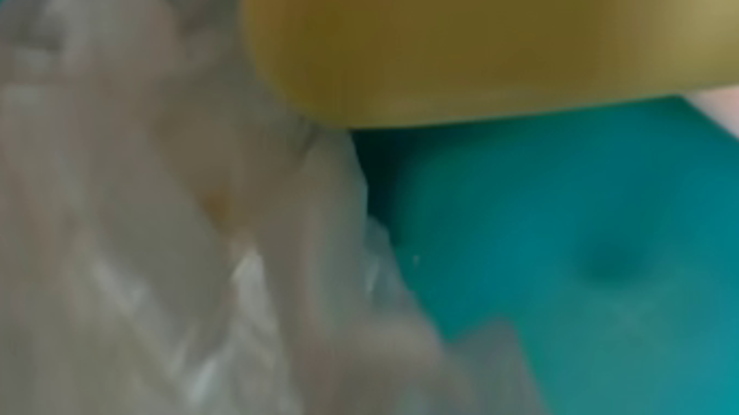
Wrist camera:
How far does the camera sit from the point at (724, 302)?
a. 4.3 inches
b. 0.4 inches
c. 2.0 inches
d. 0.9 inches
a
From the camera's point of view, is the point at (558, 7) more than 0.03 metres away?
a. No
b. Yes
b
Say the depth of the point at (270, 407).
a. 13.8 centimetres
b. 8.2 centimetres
b
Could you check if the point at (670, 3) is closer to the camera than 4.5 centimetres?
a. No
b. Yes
a
